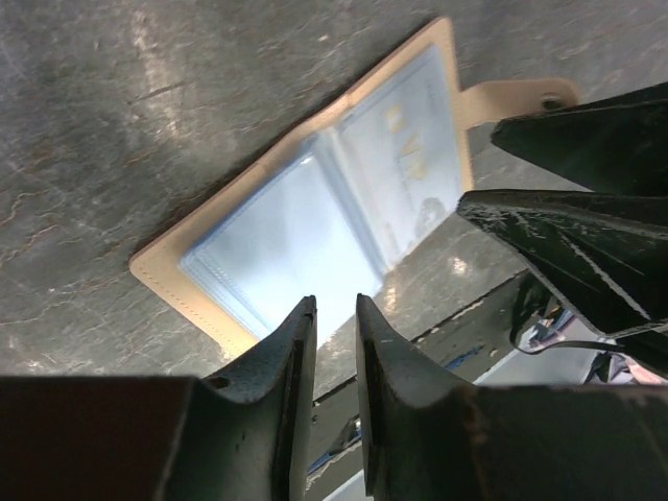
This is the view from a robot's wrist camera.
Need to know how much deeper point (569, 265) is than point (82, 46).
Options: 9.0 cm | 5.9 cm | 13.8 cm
5.9 cm
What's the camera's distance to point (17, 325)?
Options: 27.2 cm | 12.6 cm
12.6 cm
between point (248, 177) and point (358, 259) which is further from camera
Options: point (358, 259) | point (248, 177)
point (358, 259)
